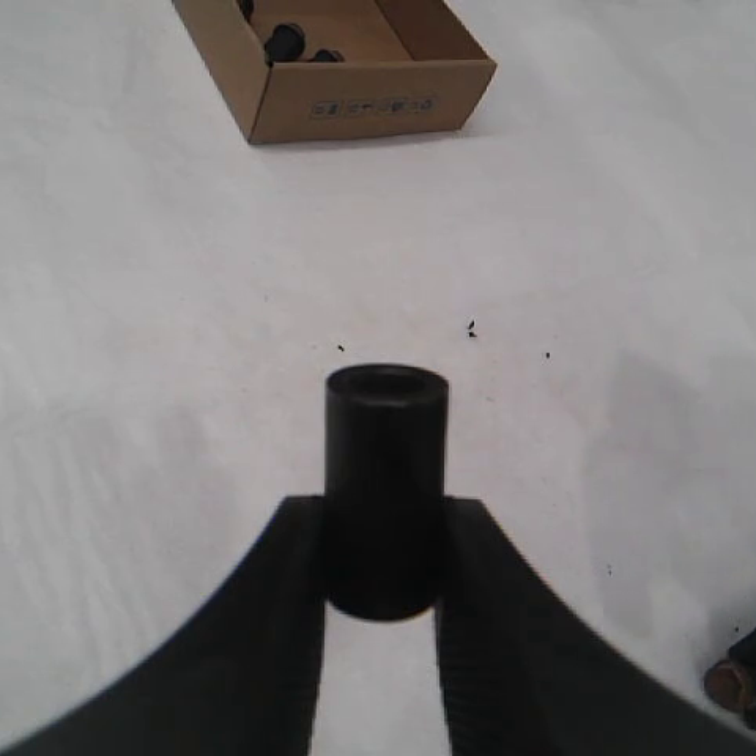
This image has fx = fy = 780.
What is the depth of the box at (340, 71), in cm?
43.1
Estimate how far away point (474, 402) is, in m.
0.364
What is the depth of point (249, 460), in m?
0.306
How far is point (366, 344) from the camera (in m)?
0.360
